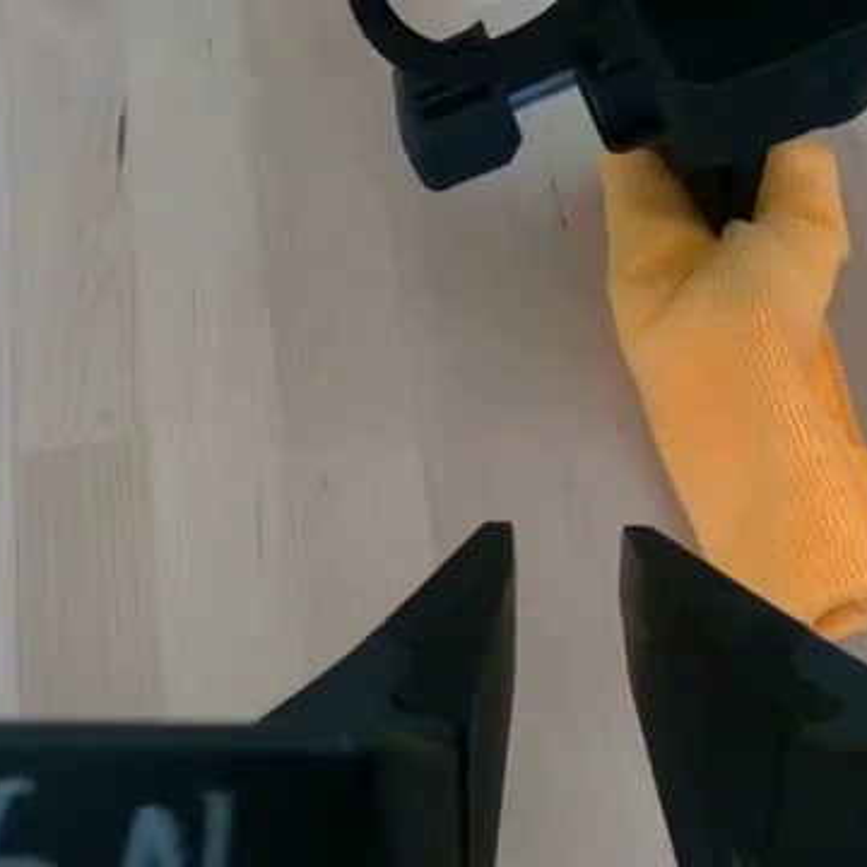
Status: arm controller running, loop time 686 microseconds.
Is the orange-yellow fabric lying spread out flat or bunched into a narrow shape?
It is gathered into a long, narrow shape and pinched at one end.
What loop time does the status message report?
686 microseconds
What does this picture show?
Black gripper jaws are in the foreground over a pale wooden surface, while another black gripper at the top right holds one end of an orange-yellow fabric item.
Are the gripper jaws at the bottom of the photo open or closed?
They are open
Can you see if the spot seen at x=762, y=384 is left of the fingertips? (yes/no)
no
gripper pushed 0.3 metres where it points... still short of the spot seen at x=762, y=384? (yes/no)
no
